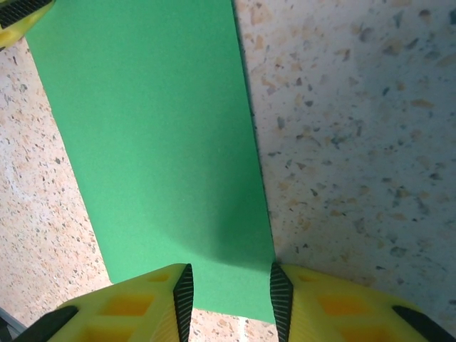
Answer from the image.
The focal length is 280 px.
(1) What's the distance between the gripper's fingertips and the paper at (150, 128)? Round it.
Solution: My estimate: 6 centimeters.
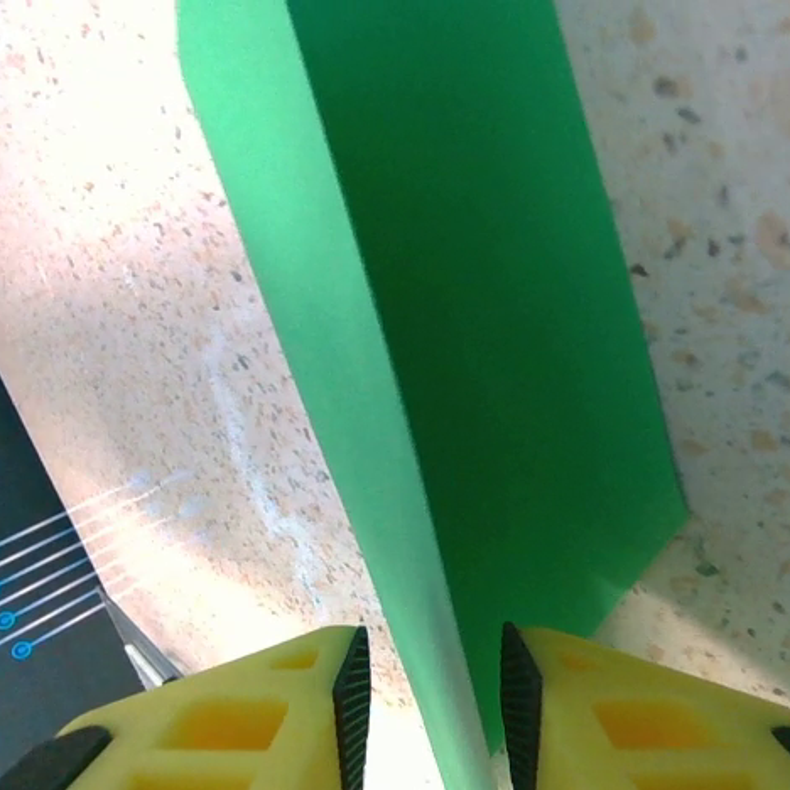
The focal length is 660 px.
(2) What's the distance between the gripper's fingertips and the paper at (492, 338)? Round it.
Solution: My estimate: 5 centimeters.
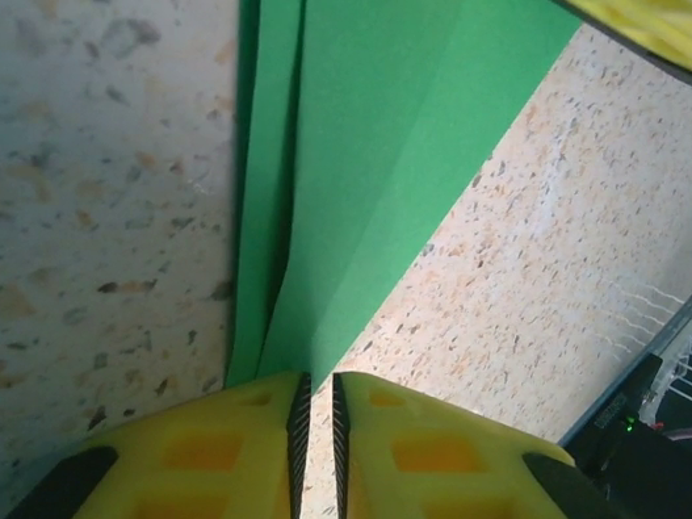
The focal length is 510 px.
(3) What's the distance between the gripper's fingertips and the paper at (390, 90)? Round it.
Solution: My estimate: 6 centimeters.
